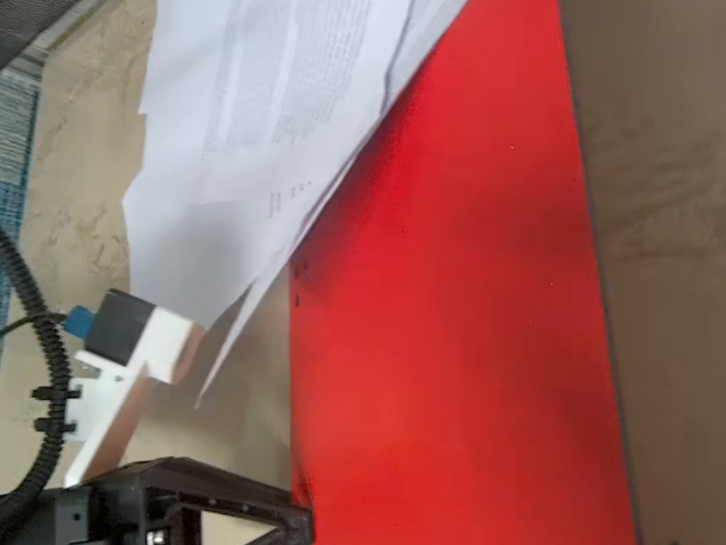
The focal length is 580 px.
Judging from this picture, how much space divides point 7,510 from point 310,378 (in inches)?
5.92

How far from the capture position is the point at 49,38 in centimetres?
73.7

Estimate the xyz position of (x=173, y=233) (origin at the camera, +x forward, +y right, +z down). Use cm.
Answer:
(46.4, -15.1, -2.9)

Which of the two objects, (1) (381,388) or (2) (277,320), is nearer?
(1) (381,388)

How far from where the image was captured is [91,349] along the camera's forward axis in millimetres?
282

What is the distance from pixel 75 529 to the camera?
240 millimetres

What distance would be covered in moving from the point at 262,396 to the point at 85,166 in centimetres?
38.6

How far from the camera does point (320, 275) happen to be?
13.30 inches

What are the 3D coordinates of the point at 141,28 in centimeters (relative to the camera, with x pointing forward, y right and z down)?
(57.2, -21.8, -22.5)

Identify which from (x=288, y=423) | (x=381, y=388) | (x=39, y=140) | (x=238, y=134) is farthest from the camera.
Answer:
(x=39, y=140)

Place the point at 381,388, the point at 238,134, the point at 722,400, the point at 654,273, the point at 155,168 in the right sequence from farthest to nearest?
the point at 155,168 > the point at 238,134 > the point at 381,388 > the point at 654,273 > the point at 722,400

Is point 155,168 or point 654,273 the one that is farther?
point 155,168

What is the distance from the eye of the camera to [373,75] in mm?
336

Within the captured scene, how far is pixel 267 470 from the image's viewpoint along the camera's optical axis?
34.6 centimetres

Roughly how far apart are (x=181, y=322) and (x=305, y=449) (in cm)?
9.6

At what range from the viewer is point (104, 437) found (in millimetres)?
279

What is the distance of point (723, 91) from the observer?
21.0 cm

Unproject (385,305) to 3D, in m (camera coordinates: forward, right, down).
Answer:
(0.285, 0.011, 0.015)

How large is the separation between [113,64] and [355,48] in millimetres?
367

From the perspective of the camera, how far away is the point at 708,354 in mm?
200

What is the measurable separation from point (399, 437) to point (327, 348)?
75 millimetres

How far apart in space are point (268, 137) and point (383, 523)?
24.7 cm
